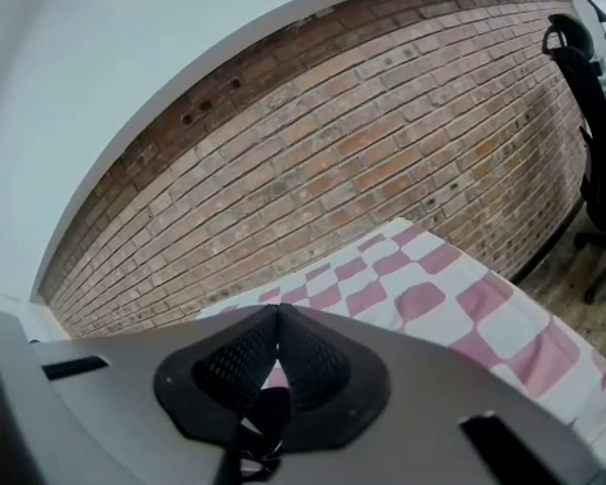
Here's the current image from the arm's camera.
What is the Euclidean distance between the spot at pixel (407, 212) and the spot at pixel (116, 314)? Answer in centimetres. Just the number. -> 150.2
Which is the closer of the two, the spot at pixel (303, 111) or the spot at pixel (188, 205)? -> spot at pixel (303, 111)
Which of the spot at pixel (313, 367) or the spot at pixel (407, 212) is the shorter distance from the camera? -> spot at pixel (313, 367)
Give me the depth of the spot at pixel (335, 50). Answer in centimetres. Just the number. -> 40.9
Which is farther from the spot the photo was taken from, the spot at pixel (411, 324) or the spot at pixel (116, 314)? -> spot at pixel (116, 314)
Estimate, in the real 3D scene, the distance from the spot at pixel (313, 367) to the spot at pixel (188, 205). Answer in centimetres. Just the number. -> 66.5
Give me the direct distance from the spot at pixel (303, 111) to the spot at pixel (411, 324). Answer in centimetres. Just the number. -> 57.1
